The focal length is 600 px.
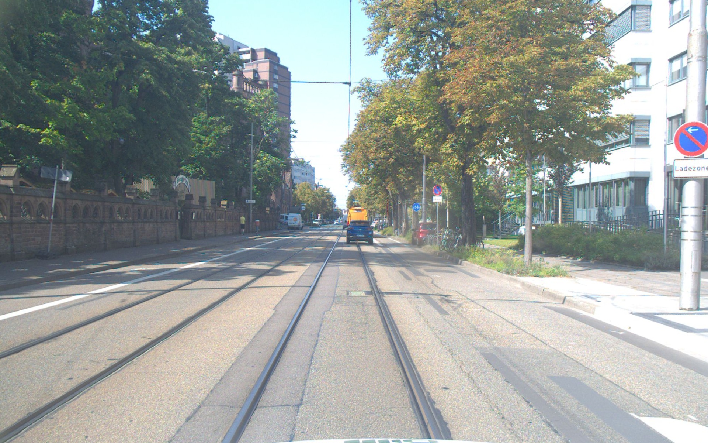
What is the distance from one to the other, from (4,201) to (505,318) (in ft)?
51.4

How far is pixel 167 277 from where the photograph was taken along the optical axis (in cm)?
1628

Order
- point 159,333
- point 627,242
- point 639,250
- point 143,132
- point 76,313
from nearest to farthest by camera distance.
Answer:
1. point 159,333
2. point 76,313
3. point 639,250
4. point 627,242
5. point 143,132

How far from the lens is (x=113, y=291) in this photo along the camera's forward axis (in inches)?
515

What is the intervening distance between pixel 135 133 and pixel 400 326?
28.3m

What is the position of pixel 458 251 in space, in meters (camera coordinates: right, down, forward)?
(4.61, 1.49, 27.87)

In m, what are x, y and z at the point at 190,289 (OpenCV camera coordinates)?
(-3.75, 1.50, 13.15)

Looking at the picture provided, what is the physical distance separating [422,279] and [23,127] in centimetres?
2437

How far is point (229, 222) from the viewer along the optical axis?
51899 mm

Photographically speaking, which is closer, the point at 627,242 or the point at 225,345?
the point at 225,345

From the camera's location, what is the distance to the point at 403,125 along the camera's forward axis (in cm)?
2771

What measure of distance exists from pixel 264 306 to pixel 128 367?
4.44 m

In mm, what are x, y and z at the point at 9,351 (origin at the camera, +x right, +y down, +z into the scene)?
(-4113, 1489, 6992)

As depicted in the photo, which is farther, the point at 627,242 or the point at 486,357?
the point at 627,242

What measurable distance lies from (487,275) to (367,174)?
5443 centimetres

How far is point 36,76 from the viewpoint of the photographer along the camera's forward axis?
29357 mm

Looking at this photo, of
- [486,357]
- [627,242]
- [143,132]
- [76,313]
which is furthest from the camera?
[143,132]

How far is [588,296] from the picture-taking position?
12.6 m

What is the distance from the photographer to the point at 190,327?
8728 mm

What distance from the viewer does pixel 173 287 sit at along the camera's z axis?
13.6 m

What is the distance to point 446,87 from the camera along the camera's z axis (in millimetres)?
20714

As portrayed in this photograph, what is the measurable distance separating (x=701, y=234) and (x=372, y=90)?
1597 cm

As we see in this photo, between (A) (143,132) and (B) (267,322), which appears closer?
(B) (267,322)
